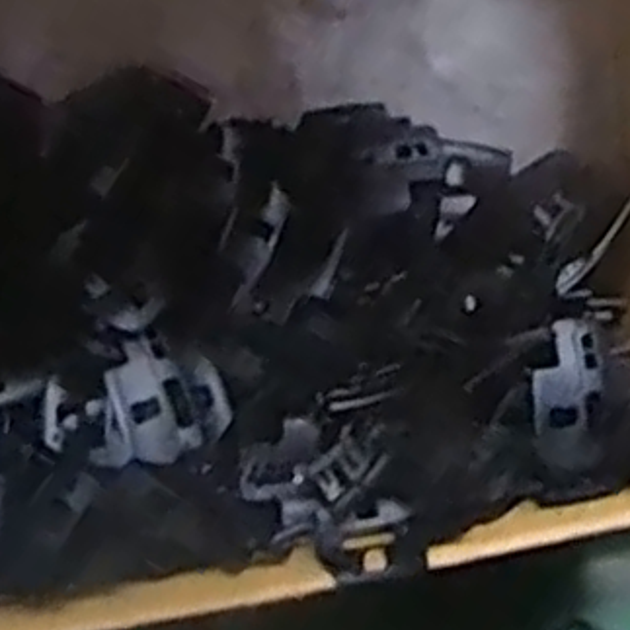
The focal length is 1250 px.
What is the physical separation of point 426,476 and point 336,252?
0.349 feet

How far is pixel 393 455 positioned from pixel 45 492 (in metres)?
0.15

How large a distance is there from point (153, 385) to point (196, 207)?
3.32 inches

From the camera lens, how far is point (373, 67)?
580 millimetres

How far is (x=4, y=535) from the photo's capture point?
531mm

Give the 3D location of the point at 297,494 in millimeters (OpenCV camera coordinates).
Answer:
(-8, 80, 559)

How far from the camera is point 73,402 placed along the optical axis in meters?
0.56

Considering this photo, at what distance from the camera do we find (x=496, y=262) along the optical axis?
0.60m

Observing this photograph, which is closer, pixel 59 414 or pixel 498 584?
pixel 59 414

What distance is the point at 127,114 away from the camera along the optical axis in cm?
56.4

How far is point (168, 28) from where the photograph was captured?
22.30 inches

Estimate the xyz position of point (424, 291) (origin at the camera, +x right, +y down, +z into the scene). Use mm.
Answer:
(49, -10, 562)

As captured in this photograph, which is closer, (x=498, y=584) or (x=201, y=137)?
(x=201, y=137)

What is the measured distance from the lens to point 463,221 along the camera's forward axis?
0.60m

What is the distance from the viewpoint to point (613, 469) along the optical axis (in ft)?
1.85

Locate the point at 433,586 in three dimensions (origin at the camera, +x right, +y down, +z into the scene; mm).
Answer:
(59, 135, 621)

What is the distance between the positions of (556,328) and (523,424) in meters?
0.04

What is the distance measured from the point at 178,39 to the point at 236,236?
0.10 m

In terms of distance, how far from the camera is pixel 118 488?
21.16 inches

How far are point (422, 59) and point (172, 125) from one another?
4.69 inches
